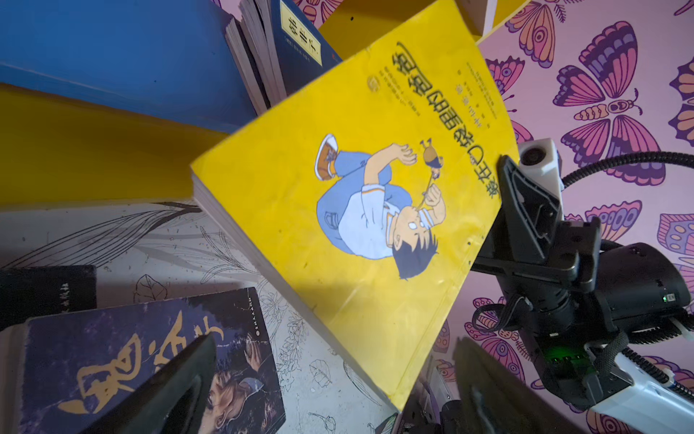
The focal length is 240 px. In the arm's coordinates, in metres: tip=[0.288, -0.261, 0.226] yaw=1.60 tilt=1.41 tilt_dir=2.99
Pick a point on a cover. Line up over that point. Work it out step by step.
Cover: pixel (364, 204)
Where the gripper would land: below the image
Error right in the image ~ -0.004 m
Error up in the image ~ 0.060 m
Image right, in the arm's axes = (cos(yaw), sin(yaw)) = (cos(1.60), sin(1.60)) = (-0.029, 1.000)
Image up, in the arm's axes = (-sin(yaw), cos(yaw)) = (-1.000, -0.029)
Move = error right * image right + error up * image up = -0.004 * (-0.029, 1.000) + 0.060 * (-1.000, -0.029) = (-0.060, -0.006) m
Target = tip + move = (0.288, -0.261) + (-0.060, -0.006) = (0.228, -0.267) m
Distance to move = sqrt((-0.060)**2 + (-0.006)**2) = 0.060 m
Lined up before moving (within 0.02 m)? 0.060 >= 0.02, so no
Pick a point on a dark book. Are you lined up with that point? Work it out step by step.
Dark book: pixel (51, 286)
Where the gripper would land: below the image
Error right in the image ~ -0.093 m
Error up in the image ~ 0.057 m
Image right, in the arm's axes = (cos(yaw), sin(yaw)) = (cos(1.60), sin(1.60)) = (-0.029, 1.000)
Image up, in the arm's axes = (-sin(yaw), cos(yaw)) = (-1.000, -0.029)
Move = error right * image right + error up * image up = -0.093 * (-0.029, 1.000) + 0.057 * (-1.000, -0.029) = (-0.054, -0.095) m
Target = tip + move = (0.288, -0.261) + (-0.054, -0.095) = (0.234, -0.356) m
Distance to move = sqrt((-0.054)**2 + (-0.095)**2) = 0.109 m
Lined up (within 0.02 m)? 0.109 >= 0.02, so no
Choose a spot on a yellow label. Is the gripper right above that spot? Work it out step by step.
Yellow label: pixel (292, 26)
Where the gripper would land: below the image
Error right in the image ~ -0.081 m
Error up in the image ~ 0.320 m
Image right, in the arm's axes = (cos(yaw), sin(yaw)) = (cos(1.60), sin(1.60)) = (-0.029, 1.000)
Image up, in the arm's axes = (-sin(yaw), cos(yaw)) = (-1.000, -0.029)
Move = error right * image right + error up * image up = -0.081 * (-0.029, 1.000) + 0.320 * (-1.000, -0.029) = (-0.318, -0.090) m
Target = tip + move = (0.288, -0.261) + (-0.318, -0.090) = (-0.030, -0.351) m
Distance to move = sqrt((-0.318)**2 + (-0.090)**2) = 0.330 m
Lined up (within 0.02 m)? 0.330 >= 0.02, so no
